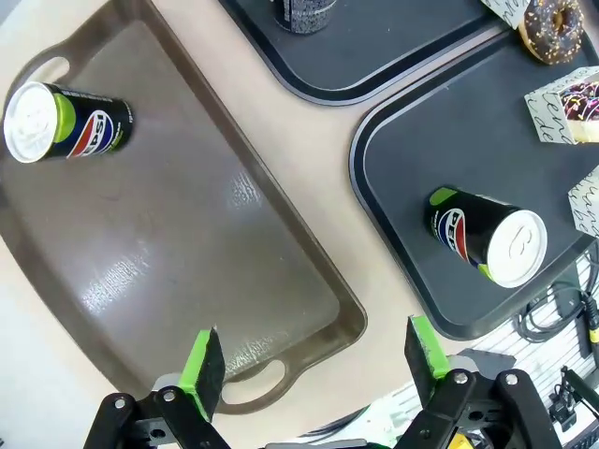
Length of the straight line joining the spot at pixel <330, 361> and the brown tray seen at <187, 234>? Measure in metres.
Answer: 0.198 m
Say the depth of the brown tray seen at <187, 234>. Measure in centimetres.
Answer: 29.4 cm
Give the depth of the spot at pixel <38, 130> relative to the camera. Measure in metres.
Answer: 0.151 m
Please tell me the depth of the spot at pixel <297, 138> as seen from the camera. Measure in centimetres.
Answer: 27.7 cm
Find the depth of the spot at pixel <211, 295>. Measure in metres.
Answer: 0.313 m
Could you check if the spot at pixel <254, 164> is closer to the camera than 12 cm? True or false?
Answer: False
